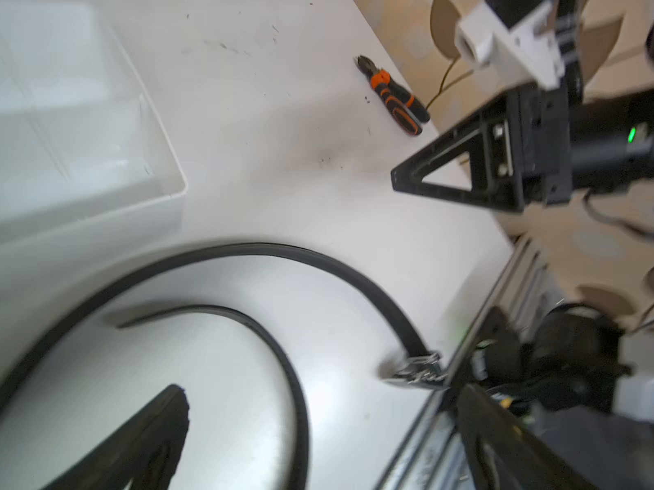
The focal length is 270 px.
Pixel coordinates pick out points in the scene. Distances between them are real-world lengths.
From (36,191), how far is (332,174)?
0.282 m

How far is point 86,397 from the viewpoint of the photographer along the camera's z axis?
19.4cm

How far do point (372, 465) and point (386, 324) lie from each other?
13.0 centimetres

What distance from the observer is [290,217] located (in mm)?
311

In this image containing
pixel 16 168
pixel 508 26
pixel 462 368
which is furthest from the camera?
pixel 462 368

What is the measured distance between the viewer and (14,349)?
0.609 feet

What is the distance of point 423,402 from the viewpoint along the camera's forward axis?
0.317 meters

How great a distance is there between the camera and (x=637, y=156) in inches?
6.52

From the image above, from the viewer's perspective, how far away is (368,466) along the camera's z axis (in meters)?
0.268

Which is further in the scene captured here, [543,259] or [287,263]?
[543,259]

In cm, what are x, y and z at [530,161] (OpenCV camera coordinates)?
(12.3, -4.7, 16.7)

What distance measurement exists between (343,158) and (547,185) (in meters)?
0.248

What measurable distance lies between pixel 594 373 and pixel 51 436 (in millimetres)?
437

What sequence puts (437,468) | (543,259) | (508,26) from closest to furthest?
(508,26) < (437,468) < (543,259)

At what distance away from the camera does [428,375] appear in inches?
12.01

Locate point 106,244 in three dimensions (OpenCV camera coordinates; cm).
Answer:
(-18.5, -0.1, 22.6)

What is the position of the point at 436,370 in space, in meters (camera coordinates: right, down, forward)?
(0.121, 0.131, 0.307)

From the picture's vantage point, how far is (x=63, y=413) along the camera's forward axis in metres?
0.187

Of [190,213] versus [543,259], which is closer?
[190,213]

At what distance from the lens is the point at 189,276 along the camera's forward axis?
247mm

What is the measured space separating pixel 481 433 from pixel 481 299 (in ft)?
1.243

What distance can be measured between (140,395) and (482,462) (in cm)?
23.2

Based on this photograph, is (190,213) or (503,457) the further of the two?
(190,213)
